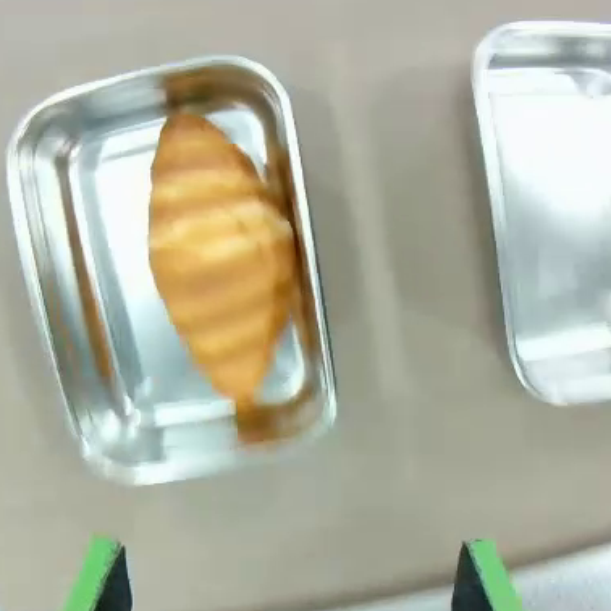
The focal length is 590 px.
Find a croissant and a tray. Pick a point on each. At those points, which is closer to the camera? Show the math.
Croissant: pixel (222, 246), depth ≈ 25.1 cm
Tray: pixel (147, 416), depth ≈ 31.7 cm
Depths: 25.1 < 31.7
Closer to the camera: croissant
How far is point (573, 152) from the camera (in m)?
0.287
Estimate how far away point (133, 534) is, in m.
0.349
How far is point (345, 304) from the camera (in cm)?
31.1
